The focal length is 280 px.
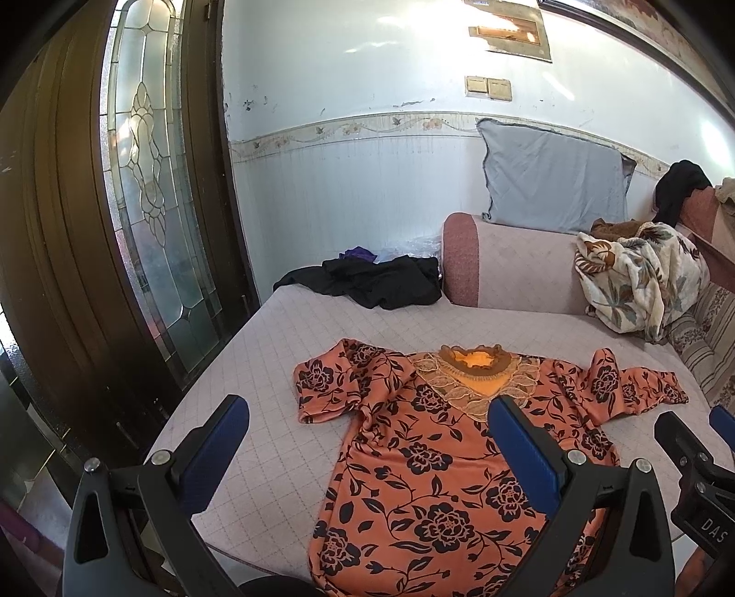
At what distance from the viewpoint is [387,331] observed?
0.669 meters

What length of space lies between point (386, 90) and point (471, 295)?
76.9cm

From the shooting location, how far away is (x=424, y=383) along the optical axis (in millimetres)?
498

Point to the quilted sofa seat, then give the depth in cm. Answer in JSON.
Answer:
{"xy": [257, 368], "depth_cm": 57.6}

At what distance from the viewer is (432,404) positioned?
1.491 feet

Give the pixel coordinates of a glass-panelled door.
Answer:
[152, 207]

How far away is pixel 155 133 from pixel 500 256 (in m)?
1.131

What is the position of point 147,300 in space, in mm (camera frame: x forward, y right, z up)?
(681, -671, 41)

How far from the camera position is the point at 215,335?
98.6 cm

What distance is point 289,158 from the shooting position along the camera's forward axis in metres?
0.961

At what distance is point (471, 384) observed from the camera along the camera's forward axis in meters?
0.488

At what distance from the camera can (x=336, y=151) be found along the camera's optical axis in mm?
920

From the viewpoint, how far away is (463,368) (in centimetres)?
52.3

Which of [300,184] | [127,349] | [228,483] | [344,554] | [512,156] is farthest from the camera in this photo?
[300,184]

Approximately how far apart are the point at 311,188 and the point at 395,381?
848 millimetres

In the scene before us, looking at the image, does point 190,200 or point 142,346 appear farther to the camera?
point 190,200

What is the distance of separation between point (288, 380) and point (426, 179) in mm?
801

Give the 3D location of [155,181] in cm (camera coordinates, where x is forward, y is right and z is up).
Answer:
(62.6, -65.5, 40.9)

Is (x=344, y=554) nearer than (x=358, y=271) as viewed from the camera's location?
Yes
